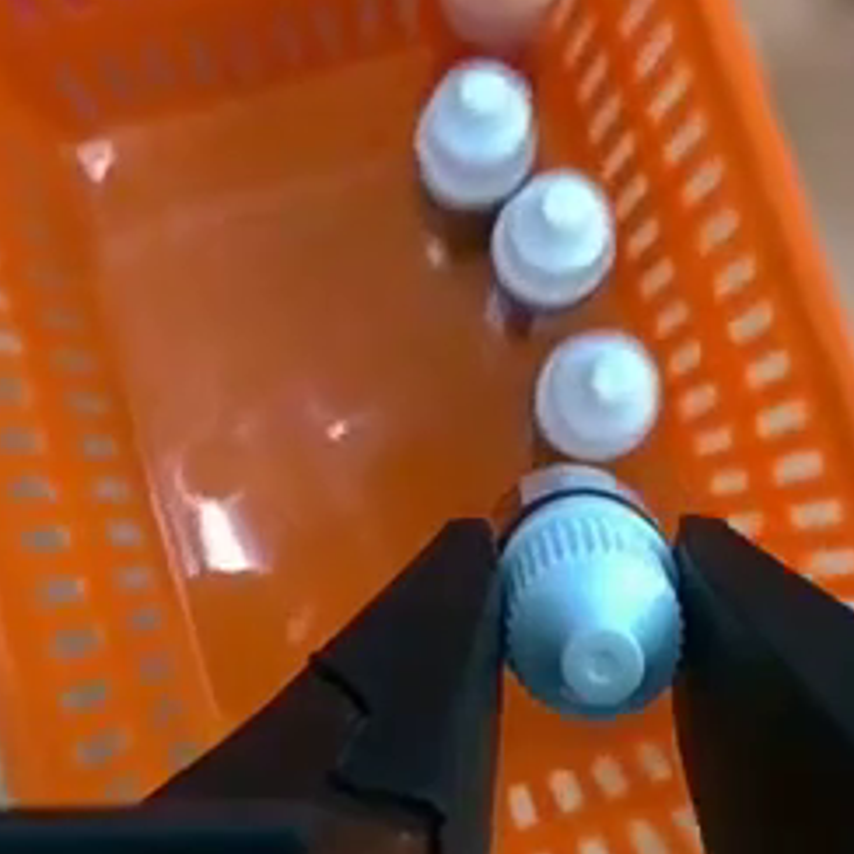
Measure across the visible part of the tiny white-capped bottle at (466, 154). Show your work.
Real size ≈ 1.7 cm
Opposite edges: (418, 154), (533, 154)
Apparent size = 533 − 418 = 115 px
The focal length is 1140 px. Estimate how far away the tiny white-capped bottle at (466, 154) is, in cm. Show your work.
Depth = focal length × real size ÷ apparent size = 1140 × 1.7 ÷ 115 = 16.9 cm
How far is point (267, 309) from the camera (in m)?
0.195
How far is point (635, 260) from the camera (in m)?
0.189
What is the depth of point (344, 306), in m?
0.196
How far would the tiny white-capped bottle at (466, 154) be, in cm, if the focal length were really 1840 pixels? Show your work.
Depth = focal length × real size ÷ apparent size = 1840 × 1.7 ÷ 115 = 27.2 cm
